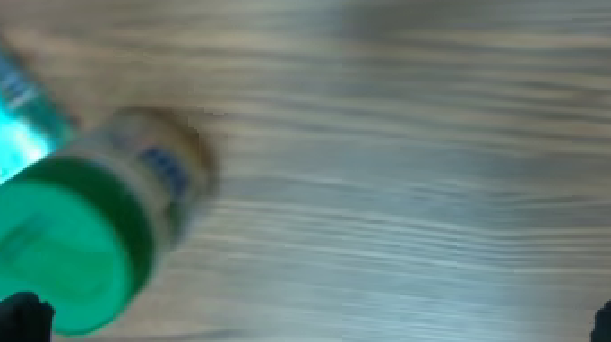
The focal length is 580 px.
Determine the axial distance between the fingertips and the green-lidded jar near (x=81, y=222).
approximately 98mm
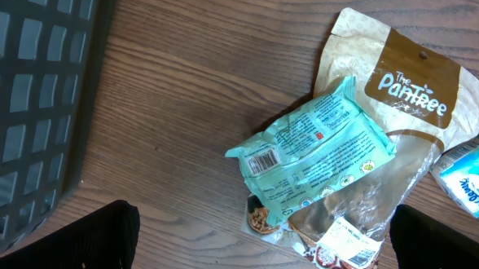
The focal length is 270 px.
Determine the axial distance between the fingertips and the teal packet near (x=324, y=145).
approximately 114mm
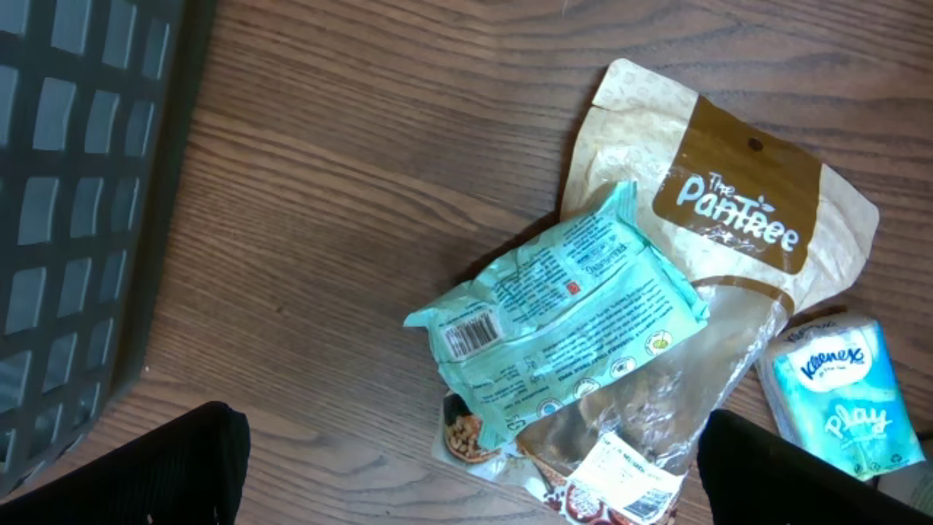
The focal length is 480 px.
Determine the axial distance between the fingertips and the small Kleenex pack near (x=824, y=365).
approximately 107mm
